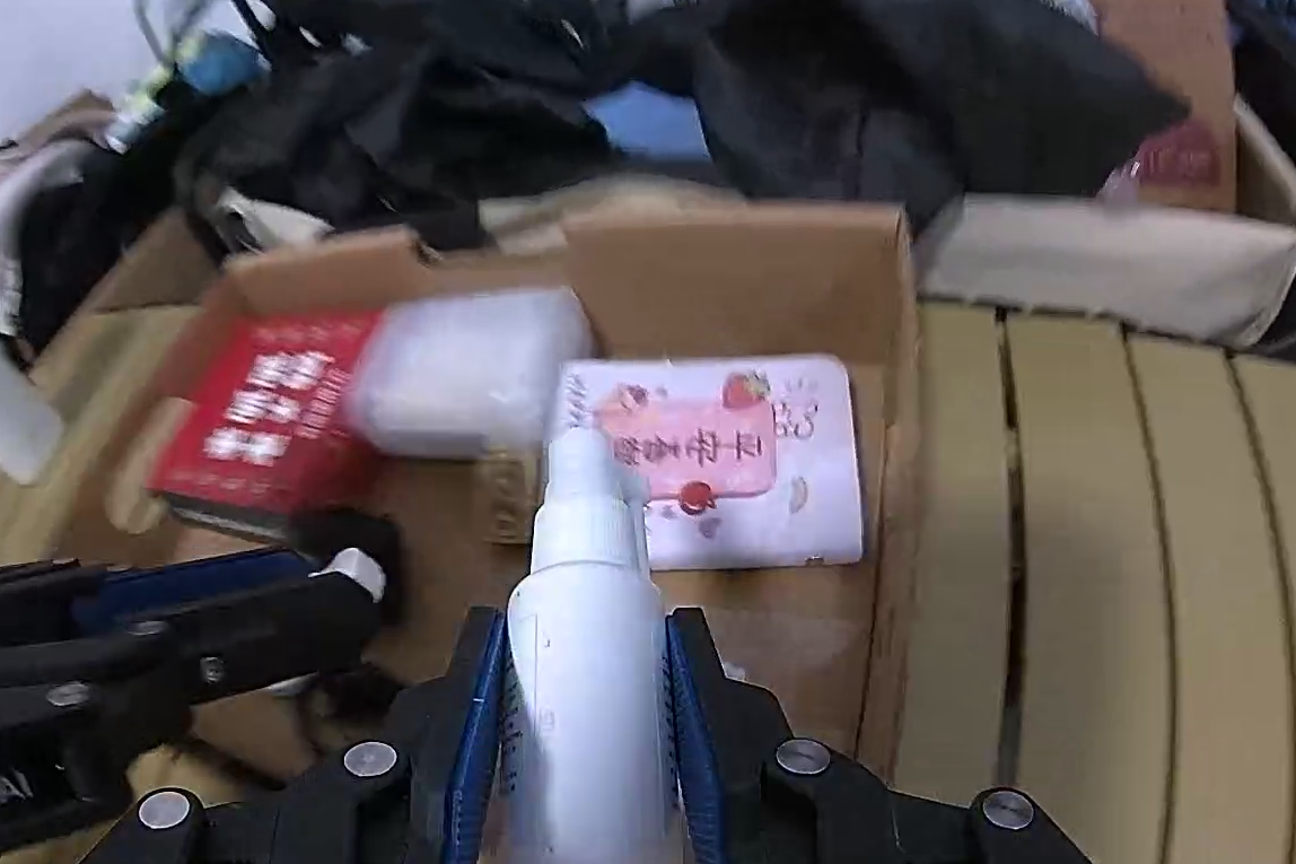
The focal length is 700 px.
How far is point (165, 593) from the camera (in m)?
0.14
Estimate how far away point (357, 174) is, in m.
0.46
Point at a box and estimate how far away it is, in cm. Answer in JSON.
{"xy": [734, 270], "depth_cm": 22.8}
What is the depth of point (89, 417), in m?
0.41
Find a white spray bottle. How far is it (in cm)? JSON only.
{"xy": [587, 699], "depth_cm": 9.9}
